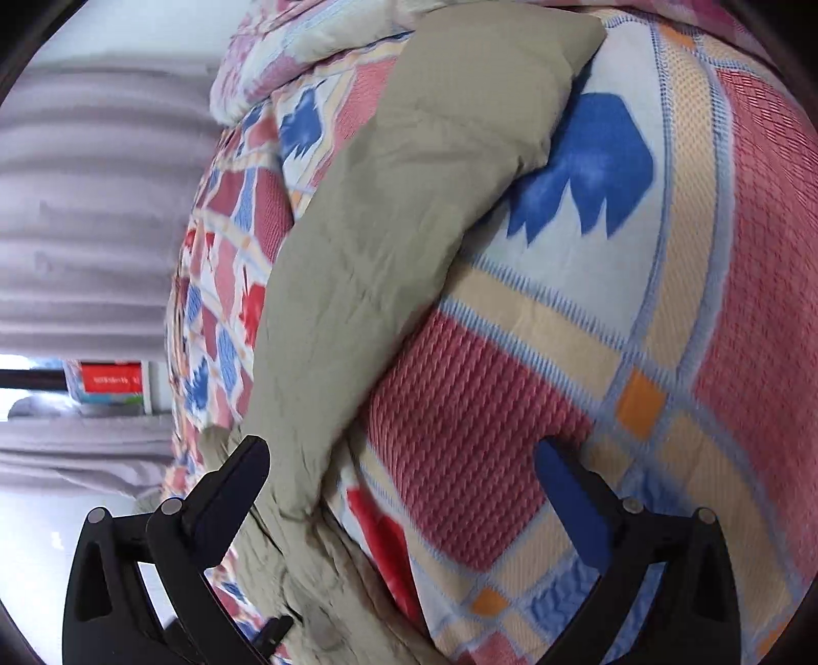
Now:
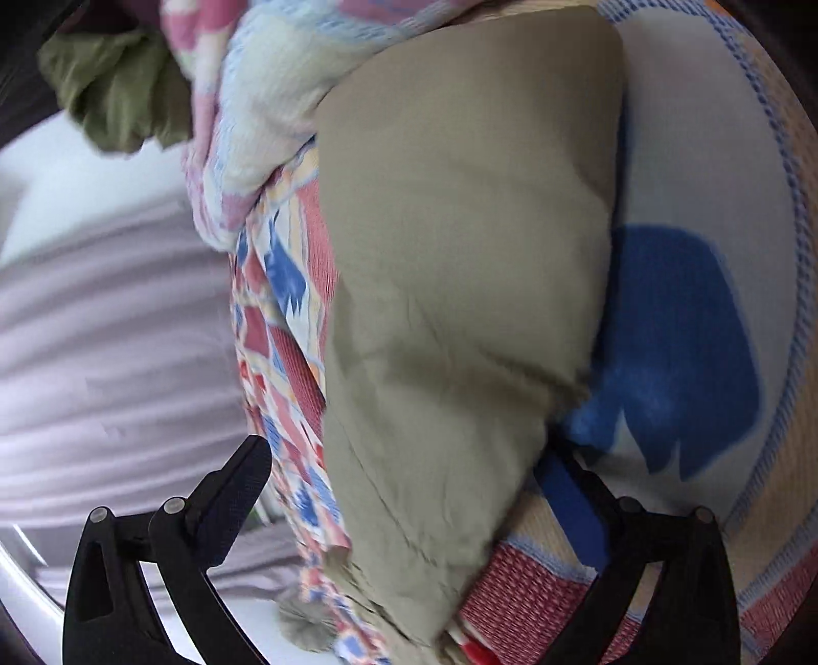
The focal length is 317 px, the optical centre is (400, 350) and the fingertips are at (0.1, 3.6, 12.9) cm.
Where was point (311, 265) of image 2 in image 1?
[336, 120]
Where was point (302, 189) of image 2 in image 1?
[364, 65]
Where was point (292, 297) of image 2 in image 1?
[299, 146]
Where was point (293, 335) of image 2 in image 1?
[284, 175]
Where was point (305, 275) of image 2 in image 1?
[326, 128]
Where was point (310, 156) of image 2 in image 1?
[387, 46]
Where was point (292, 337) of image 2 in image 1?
[281, 177]
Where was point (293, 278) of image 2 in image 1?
[308, 131]
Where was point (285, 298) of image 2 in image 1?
[291, 147]
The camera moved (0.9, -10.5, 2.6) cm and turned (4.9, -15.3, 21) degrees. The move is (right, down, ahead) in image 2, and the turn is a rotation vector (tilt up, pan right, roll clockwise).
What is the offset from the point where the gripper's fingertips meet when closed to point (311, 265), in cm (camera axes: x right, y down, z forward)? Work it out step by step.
Same point in image 1: (336, 120)
Lens distortion: too large to triangulate
Depth by eye ≈ 24.4 cm
Right of the camera ≈ -7.3 cm
Down from the camera ≈ -6.9 cm
Offset = (right, down, depth) - fingertips = (-7.3, -6.9, 24.4) - (0.1, 3.6, 12.9) = (-7.4, -10.5, 11.5) cm
Between the fingers? no
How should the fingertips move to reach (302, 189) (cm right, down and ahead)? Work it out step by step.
Same point in image 1: (364, 65)
Lens distortion: too large to triangulate
Depth by eye ≈ 23.6 cm
Right of the camera ≈ -8.3 cm
Down from the camera ≈ -13.8 cm
Offset = (right, down, depth) - fingertips = (-8.3, -13.8, 23.6) - (0.1, 3.6, 12.9) = (-8.4, -17.4, 10.7) cm
Between the fingers? no
